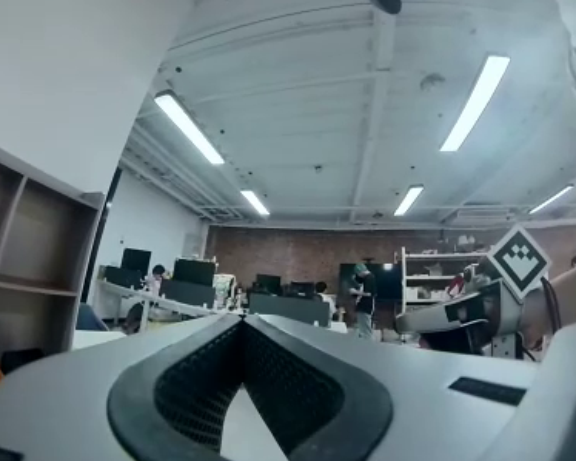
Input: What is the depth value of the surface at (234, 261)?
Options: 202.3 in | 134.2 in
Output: 202.3 in
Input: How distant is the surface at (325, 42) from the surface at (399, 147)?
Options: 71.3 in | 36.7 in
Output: 71.3 in
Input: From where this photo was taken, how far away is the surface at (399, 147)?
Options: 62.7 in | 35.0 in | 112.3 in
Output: 112.3 in
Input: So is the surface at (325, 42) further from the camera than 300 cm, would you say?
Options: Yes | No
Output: No
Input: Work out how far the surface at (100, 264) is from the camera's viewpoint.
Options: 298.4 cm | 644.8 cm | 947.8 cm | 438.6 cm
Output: 298.4 cm
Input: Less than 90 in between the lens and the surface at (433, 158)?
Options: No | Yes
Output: No
